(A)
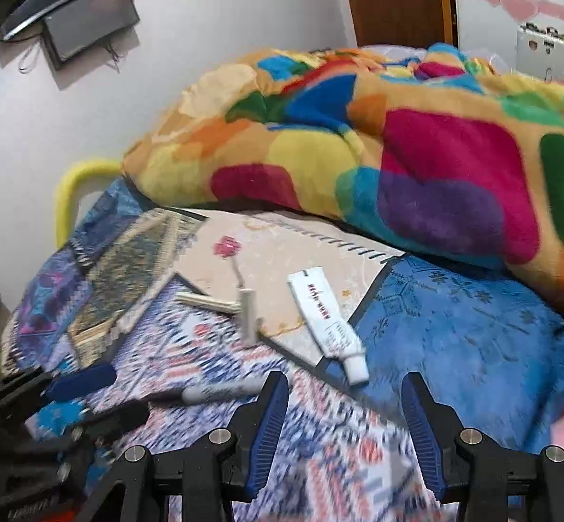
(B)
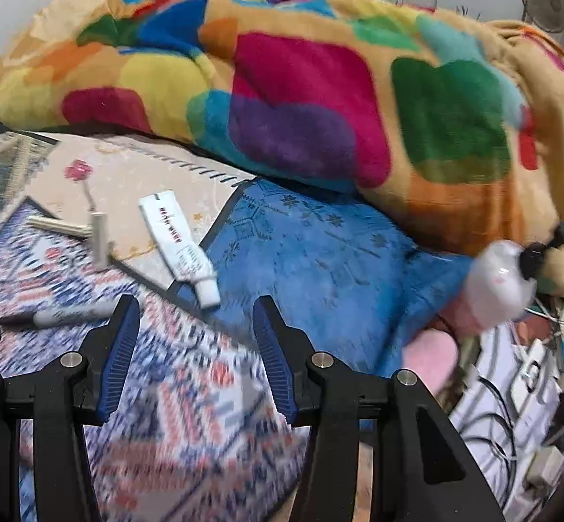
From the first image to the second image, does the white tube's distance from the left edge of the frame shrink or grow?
shrink

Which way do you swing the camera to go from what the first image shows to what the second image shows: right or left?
right

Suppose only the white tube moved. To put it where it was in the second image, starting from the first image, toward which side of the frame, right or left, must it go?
left

